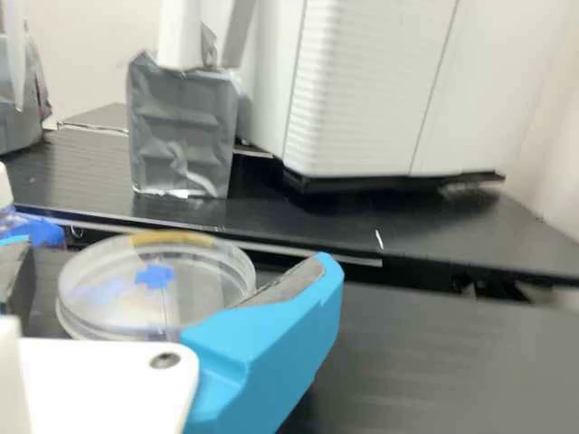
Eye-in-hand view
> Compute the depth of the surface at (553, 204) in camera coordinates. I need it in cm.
Looks like 48.3 centimetres.
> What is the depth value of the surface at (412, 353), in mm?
Close to 196 millimetres.
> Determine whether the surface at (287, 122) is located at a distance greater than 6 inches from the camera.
Yes.
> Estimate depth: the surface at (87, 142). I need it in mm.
It's 504 millimetres away.
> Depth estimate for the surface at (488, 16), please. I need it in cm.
Roughly 37.1 centimetres from the viewpoint.
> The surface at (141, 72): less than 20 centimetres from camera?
No.
